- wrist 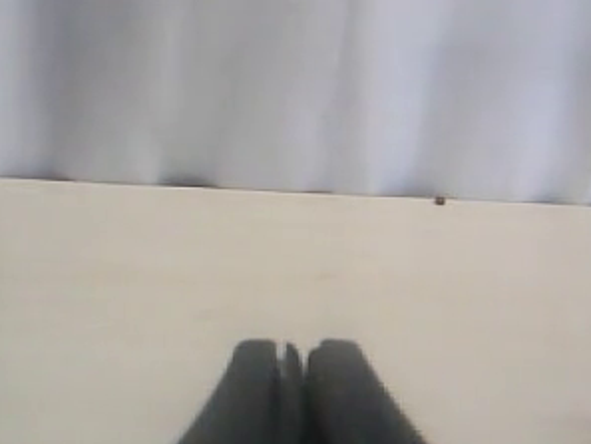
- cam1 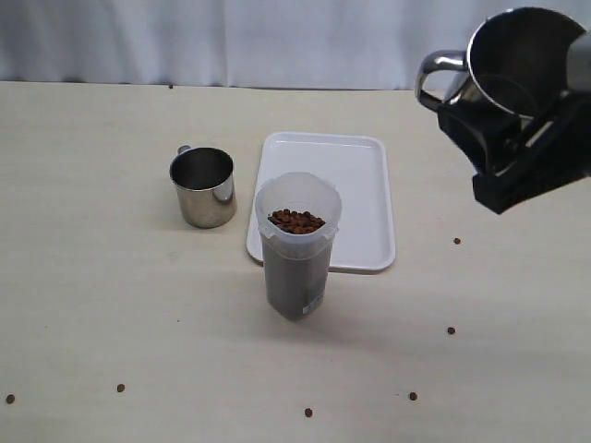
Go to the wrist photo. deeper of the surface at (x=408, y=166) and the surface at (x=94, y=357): The surface at (x=408, y=166).
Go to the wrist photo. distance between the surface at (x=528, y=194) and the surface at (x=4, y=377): 38.5 cm.
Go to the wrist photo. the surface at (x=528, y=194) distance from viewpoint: 70.1 cm.
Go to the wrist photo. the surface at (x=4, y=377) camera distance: 49.9 cm.
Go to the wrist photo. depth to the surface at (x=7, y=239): 62.9 cm.
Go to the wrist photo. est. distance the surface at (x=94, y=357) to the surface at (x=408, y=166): 28.0 cm.
